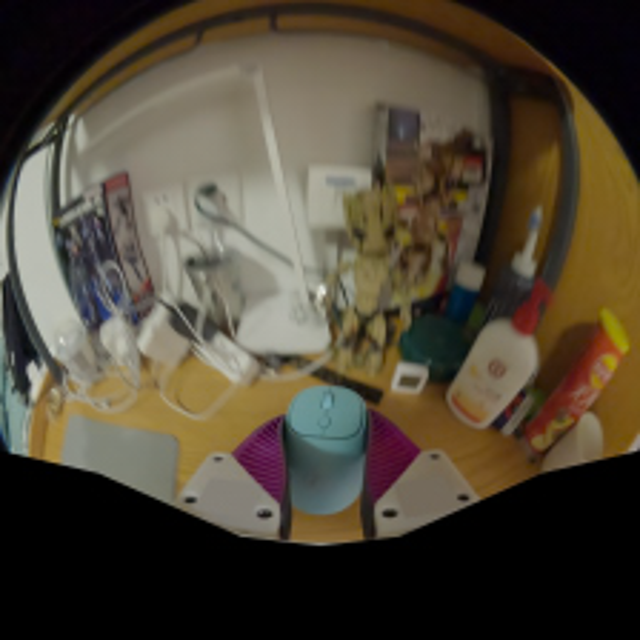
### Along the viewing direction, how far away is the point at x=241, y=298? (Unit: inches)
16.0 inches, roughly.

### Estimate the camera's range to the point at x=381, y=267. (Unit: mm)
321 millimeters.

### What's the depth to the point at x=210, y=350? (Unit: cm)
About 33.0 centimeters.

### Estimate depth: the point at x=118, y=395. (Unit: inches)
Approximately 11.1 inches.

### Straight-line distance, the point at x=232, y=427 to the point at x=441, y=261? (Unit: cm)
It comes to 39.7 centimeters.

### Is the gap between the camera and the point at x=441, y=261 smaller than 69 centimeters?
yes

